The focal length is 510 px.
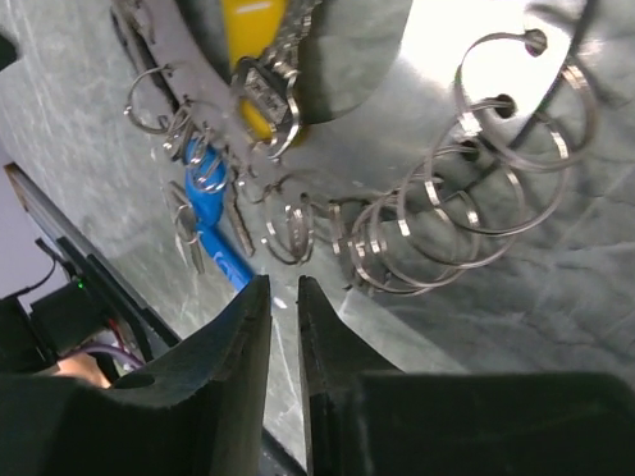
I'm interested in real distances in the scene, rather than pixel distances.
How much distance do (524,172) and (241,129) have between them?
8.4 cm

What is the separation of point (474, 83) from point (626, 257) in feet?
0.127

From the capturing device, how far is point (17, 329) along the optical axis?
45.6 cm

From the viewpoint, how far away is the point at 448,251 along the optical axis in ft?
0.379

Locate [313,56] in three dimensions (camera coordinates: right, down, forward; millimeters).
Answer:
(-1, -43, 117)

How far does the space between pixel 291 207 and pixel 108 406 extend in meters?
0.118

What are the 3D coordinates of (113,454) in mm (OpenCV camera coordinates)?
(-17, 18, 41)

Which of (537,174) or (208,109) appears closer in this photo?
(537,174)

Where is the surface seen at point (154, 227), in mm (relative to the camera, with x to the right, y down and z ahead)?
(-93, -6, 284)

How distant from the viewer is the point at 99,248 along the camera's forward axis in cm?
44.8

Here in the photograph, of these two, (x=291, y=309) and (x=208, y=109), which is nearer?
(x=208, y=109)

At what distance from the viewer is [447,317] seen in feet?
0.417

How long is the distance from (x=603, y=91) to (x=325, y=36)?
0.196ft

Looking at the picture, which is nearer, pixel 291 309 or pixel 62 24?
pixel 291 309

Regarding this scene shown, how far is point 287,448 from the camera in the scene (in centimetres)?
29.2

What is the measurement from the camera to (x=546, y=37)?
2.98 inches

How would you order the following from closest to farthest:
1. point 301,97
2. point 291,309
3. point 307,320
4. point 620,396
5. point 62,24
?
1. point 620,396
2. point 307,320
3. point 301,97
4. point 291,309
5. point 62,24

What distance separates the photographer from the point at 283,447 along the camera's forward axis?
297 mm

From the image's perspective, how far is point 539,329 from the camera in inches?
4.20

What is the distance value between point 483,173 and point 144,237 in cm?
25.6

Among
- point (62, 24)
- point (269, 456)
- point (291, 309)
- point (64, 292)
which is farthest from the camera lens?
point (64, 292)

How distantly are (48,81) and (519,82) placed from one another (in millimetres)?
315

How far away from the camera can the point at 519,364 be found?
11.6cm
